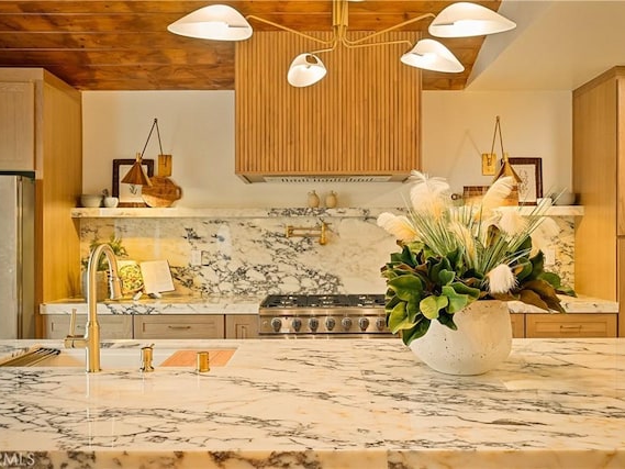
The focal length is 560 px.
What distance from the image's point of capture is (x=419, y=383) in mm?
1451

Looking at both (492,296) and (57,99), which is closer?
(492,296)

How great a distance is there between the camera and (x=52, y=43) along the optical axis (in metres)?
3.61

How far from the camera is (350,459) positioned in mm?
1004

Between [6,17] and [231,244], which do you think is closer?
[6,17]

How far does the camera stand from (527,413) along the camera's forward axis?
47.3 inches

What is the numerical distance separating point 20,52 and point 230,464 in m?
3.58

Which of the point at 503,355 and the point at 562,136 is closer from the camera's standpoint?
the point at 503,355

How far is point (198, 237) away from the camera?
4091 millimetres

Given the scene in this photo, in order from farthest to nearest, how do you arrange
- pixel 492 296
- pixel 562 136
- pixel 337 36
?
pixel 562 136 > pixel 337 36 > pixel 492 296

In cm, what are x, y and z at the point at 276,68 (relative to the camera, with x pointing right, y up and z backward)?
(-23, 105, -353)

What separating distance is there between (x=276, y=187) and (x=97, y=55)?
1478 mm

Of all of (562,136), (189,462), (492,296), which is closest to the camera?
(189,462)

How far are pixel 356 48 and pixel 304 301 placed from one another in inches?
65.5

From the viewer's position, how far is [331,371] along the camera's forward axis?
1.59 m

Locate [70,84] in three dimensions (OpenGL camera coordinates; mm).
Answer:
(-1745, 1088, -4061)

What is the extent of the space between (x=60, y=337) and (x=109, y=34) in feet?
6.30

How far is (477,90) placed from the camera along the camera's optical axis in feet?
13.1

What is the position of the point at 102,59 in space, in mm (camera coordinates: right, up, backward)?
(-1405, 1170, -3762)

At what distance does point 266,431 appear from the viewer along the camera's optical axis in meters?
1.11

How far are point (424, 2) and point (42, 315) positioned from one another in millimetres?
2996

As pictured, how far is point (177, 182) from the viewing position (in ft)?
13.4

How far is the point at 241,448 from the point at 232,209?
3.04 meters
